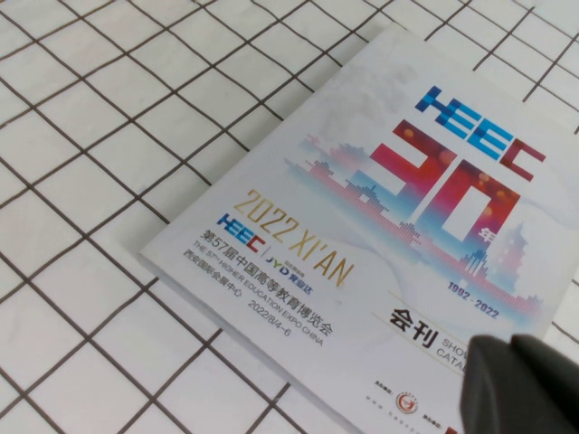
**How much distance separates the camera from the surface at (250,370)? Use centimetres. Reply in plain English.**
30.6 centimeters.

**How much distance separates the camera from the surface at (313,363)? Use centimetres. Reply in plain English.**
30.0 centimeters.

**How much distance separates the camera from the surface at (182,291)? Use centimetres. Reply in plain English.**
31.4 centimeters.

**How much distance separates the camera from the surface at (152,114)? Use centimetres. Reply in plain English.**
38.4 centimeters.

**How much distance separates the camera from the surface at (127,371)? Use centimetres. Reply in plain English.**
29.5 centimeters.

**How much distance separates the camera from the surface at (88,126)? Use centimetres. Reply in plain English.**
36.9 centimeters.

